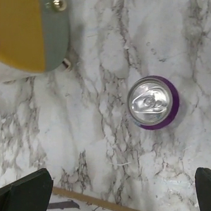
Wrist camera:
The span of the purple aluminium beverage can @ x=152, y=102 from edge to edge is 5.9 cm.
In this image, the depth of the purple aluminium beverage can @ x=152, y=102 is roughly 28.3 cm.
